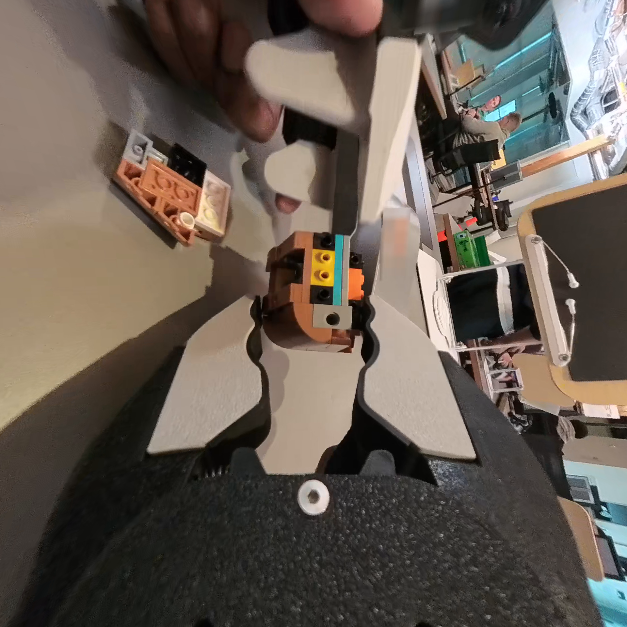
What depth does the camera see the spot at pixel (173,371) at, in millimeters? 81mm from the camera.
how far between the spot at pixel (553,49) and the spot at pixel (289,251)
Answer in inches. Just about 309in.
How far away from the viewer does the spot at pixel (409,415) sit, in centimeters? Somewhere near 7cm.
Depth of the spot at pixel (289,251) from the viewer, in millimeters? The spot at pixel (289,251) sits about 116mm away.
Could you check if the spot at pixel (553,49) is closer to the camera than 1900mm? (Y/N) N.
